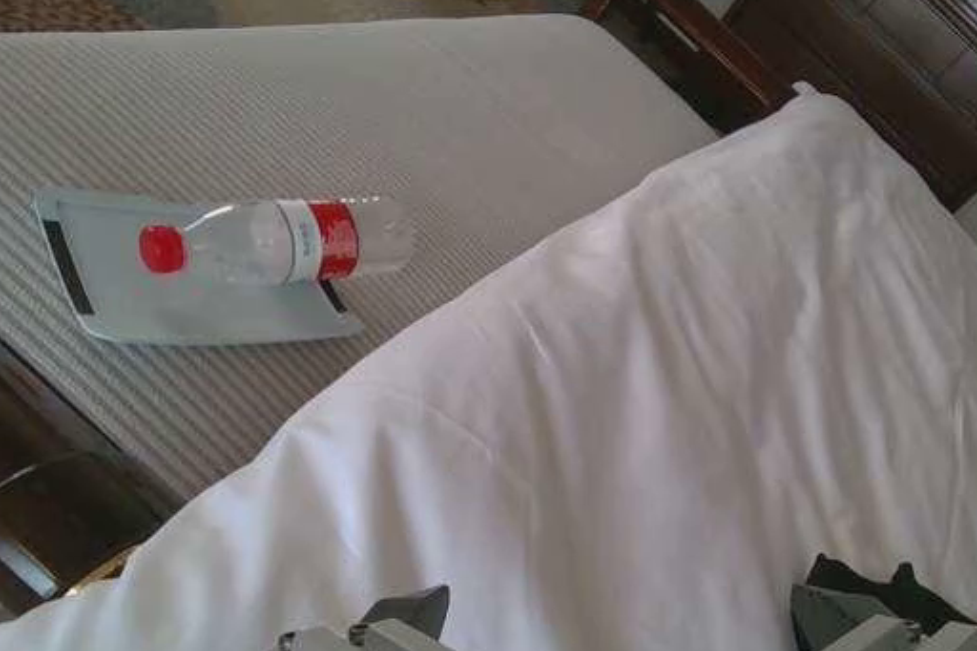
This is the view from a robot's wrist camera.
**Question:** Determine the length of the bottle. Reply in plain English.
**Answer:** Measured end to end, the bottle is approximately 20.9 centimetres.

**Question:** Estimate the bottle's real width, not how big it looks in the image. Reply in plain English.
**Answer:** From the image, the width of the bottle is estimated at 6.1 centimetres.

